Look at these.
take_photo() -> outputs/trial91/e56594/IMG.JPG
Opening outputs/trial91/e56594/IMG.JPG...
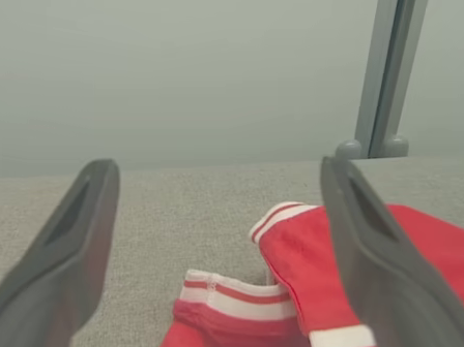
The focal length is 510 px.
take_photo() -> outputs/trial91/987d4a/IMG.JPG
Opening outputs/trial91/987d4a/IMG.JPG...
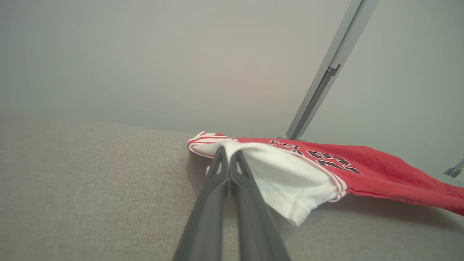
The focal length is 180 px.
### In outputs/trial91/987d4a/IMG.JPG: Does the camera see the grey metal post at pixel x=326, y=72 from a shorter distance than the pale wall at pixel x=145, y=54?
No.

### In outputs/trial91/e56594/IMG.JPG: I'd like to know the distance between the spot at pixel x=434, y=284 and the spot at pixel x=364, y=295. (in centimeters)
Roughly 1.2 cm in a straight line.

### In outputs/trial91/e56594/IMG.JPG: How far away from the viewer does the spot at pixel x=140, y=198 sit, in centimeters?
38.1 cm from the camera.

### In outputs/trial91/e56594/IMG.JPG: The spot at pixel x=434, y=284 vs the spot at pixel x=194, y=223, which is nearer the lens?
It's the spot at pixel x=434, y=284.

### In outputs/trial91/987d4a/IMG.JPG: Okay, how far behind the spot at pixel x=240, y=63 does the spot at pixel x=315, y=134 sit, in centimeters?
Close to 17.4 cm.

